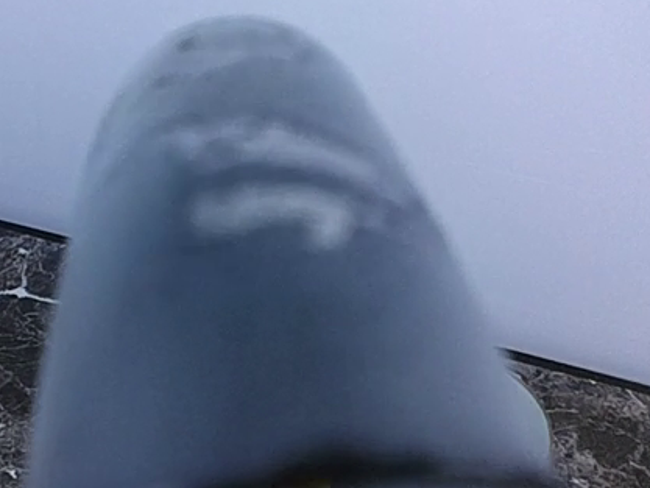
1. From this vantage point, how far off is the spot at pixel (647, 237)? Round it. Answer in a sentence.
The spot at pixel (647, 237) sits 17 in from the camera.
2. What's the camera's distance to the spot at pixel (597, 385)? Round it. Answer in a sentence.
The spot at pixel (597, 385) sits 19 in from the camera.
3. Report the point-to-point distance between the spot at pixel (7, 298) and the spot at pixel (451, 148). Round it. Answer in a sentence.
The Euclidean distance from the spot at pixel (7, 298) to the spot at pixel (451, 148) measures 16 in.
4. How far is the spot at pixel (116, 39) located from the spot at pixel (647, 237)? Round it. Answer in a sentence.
The estimated distance from the spot at pixel (647, 237) to the spot at pixel (116, 39) is 20 in.
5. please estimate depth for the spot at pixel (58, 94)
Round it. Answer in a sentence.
The spot at pixel (58, 94) appears at a camera distance of 18 in.
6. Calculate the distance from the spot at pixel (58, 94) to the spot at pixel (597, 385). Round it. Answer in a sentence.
The distance from the spot at pixel (58, 94) to the spot at pixel (597, 385) is 24 in.
